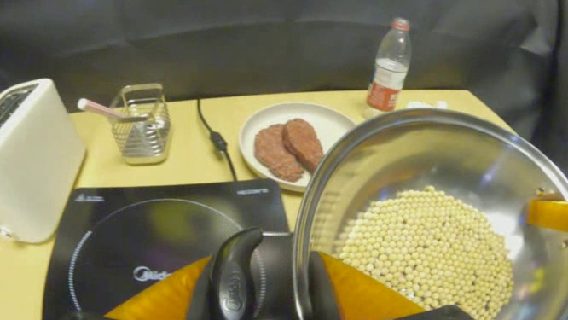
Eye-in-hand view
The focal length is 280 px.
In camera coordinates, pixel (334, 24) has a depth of 50.2 centimetres.
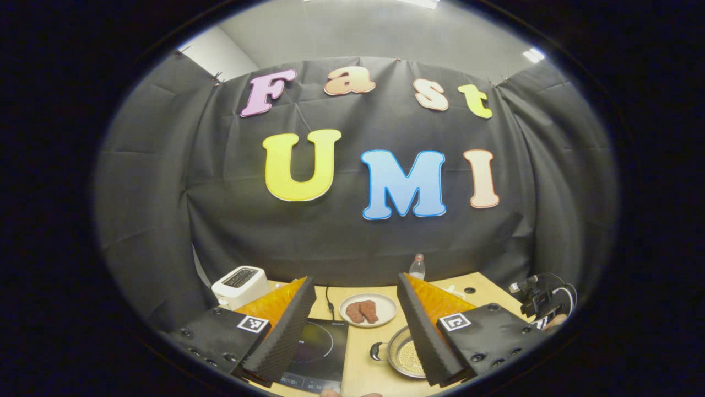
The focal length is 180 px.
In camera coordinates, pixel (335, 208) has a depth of 71.7 centimetres.
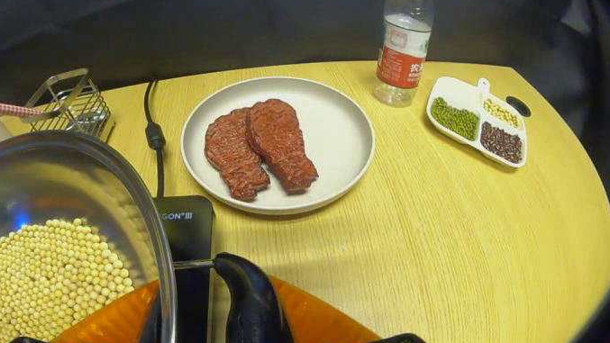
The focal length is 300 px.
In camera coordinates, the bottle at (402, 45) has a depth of 31.2 centimetres.
